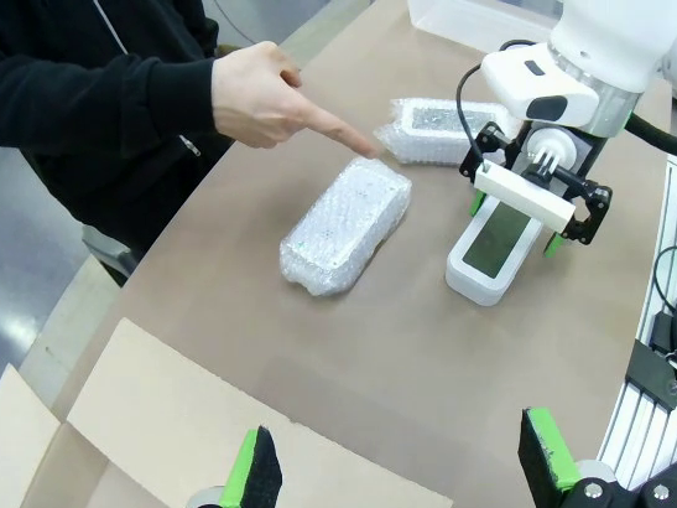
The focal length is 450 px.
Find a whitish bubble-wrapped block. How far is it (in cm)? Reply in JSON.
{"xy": [326, 253], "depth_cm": 46.9}
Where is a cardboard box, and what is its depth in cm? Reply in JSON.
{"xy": [152, 433], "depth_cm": 34.3}
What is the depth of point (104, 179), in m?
0.56
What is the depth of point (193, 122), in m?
0.38
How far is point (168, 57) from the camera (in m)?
0.54
